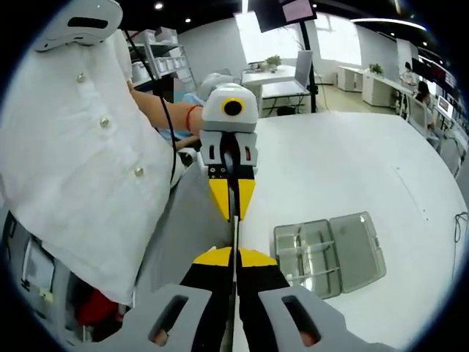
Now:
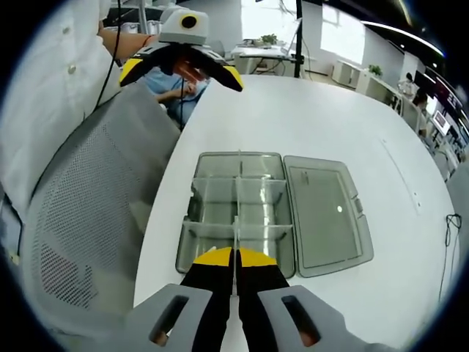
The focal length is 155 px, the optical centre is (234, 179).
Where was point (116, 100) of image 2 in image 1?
[184, 182]
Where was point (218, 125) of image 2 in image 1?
[269, 187]
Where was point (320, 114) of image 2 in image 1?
[345, 157]
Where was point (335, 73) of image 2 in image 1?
[339, 81]
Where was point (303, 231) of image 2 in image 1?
[344, 267]
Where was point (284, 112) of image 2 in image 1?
[318, 164]
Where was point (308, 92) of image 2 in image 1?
[331, 130]
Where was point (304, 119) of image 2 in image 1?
[334, 168]
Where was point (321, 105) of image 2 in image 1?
[344, 146]
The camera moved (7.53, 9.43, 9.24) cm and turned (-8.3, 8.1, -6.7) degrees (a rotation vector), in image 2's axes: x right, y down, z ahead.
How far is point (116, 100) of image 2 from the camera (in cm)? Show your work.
Same point in image 1: (184, 182)
Lens distortion: too large to triangulate
Estimated depth ≈ 19.3 cm
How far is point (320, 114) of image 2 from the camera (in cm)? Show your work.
Same point in image 1: (345, 157)
Lens distortion: too large to triangulate
Estimated depth ≈ 37.6 cm
